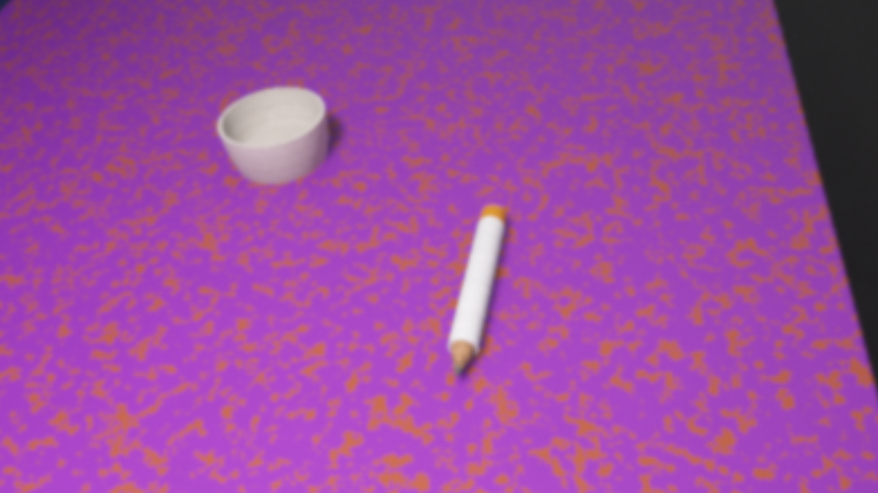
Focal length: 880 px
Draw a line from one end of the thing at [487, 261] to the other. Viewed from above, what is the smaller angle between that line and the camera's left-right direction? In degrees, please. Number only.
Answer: 79
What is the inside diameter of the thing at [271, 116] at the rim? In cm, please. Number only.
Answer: 7.6
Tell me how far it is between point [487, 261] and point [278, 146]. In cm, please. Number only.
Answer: 19.1
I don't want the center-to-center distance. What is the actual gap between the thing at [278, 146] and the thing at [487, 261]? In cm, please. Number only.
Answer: 14.6
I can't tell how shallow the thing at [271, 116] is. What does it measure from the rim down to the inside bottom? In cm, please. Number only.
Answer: 3.0
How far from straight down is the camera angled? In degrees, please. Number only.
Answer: 50
